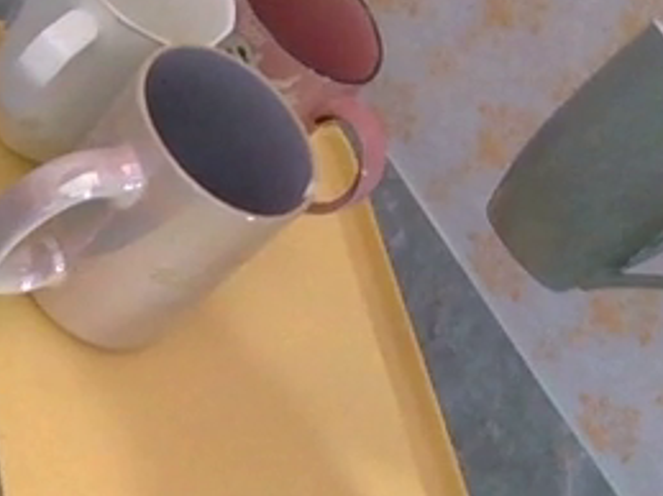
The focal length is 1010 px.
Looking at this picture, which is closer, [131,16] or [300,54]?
[131,16]

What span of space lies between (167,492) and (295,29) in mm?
227

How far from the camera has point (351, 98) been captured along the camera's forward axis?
1.590 ft

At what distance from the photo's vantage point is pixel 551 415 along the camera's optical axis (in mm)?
664

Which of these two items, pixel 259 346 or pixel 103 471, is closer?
pixel 103 471

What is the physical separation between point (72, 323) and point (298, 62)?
15.2 cm

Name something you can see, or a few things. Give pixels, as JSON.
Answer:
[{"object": "cream mug", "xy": [113, 6]}]

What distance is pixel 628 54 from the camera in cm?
42.9

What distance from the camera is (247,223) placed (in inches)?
15.12

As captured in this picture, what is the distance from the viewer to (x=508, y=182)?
460 millimetres

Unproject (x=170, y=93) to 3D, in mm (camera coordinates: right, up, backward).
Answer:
(-65, 62, -407)

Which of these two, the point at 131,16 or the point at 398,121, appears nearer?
the point at 131,16

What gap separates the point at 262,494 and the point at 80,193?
0.18 metres

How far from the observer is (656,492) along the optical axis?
0.74m

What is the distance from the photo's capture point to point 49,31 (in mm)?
386

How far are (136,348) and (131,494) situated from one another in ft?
0.23

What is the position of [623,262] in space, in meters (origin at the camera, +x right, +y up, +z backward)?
(0.121, -0.007, -0.447)

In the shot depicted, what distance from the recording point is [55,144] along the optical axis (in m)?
0.44
